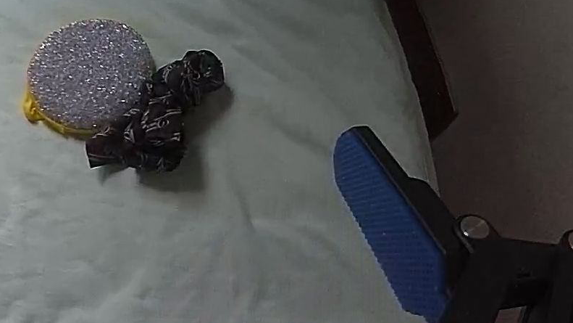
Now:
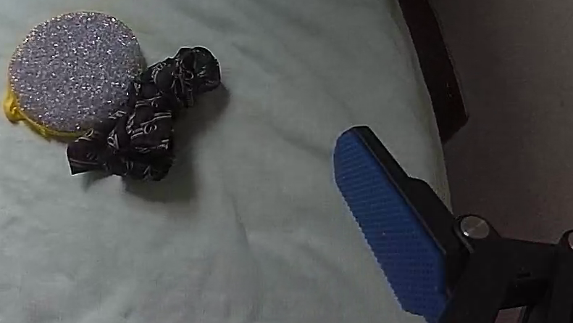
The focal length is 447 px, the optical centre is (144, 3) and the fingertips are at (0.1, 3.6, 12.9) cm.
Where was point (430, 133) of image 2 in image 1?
[419, 132]
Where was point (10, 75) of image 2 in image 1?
[29, 79]
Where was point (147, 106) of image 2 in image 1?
[159, 103]
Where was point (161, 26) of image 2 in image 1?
[168, 31]
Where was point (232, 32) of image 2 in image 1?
[233, 36]
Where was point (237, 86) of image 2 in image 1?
[240, 86]
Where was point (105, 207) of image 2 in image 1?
[121, 198]
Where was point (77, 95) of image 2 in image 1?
[93, 95]
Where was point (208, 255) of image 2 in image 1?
[217, 240]
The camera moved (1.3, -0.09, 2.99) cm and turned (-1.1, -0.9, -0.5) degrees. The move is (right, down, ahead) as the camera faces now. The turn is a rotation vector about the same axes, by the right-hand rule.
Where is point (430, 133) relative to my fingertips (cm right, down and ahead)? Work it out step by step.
In image 1: (419, 132)
Lens distortion: too large to triangulate
Depth ≈ 26.8 cm
Right of the camera ≈ 21.0 cm
Down from the camera ≈ 9.5 cm
From the fingertips = (right, down, depth) - fingertips = (21.0, 9.5, 26.8) - (0.1, 3.6, 12.9) = (20.9, 5.9, 13.9) cm
Would the fingertips close on that exact spot? no
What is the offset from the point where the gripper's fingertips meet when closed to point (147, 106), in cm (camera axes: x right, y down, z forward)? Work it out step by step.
In image 1: (159, 103)
Lens distortion: small
Without the rotation = (159, 103) rotated by (1.1, 0.9, 0.5) degrees = (165, 94)
Parallax in x = 165 - 147 = 18 px
Pixels from centre = 165 - 144 = 21 px
Depth = (focal length × move right - pixels from centre × move ahead) / parallax = (447 × 1.3 - 21 × 2.99) / 18 = (581.1 - 62.79) / 18 = 518.31 / 18 = 28.8 cm
Right of the camera = (x - centre x) × depth / focal length = (147 - 144) × 28.8 / 447 = 0.2 cm
Down from the camera = (y - centre y) × depth / focal length = (106 - 3) × 28.8 / 447 = 6.6 cm
From the fingertips = (right, down, depth) - fingertips = (0.2, 6.6, 28.8) - (0.1, 3.6, 12.9) = (0.1, 3.0, 15.9) cm
Would the fingertips close on that exact spot? no
